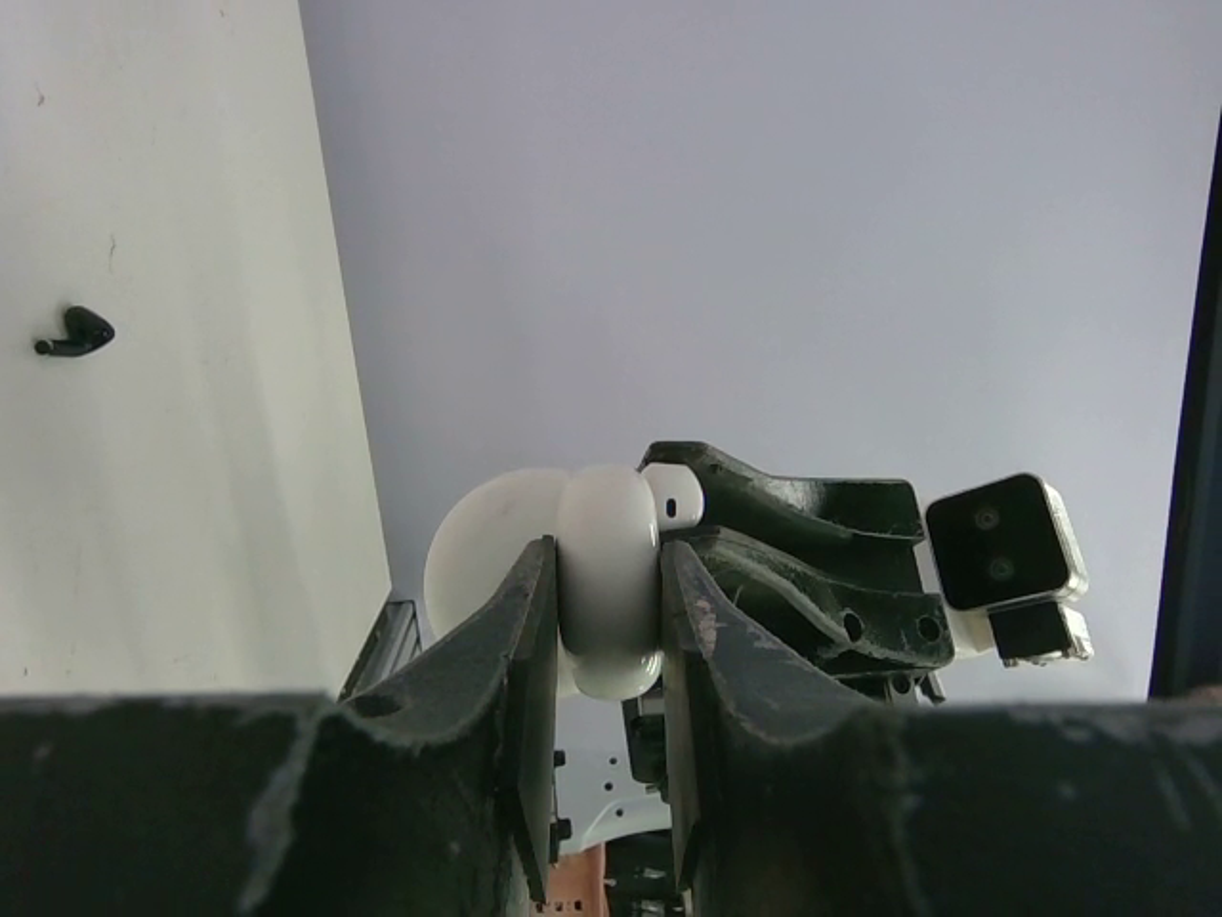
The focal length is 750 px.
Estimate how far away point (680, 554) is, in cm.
13.3
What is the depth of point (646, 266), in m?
0.751
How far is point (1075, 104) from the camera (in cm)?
75.3
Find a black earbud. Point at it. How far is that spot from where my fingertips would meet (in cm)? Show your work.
Where the fingertips would meet: at (610, 553), depth ≈ 14.9 cm
Black earbud: at (86, 329), depth ≈ 27.3 cm
Ahead = object depth − fingertip depth = 27.3 − 14.9 = 12.4 cm
Right of the fingertips ≈ -19.7 cm
Down from the fingertips ≈ -6.6 cm
Total distance = √(ahead² + right² + down²) = √(12.4² + (-19.7)² + (-6.6)²) = 24.2 cm
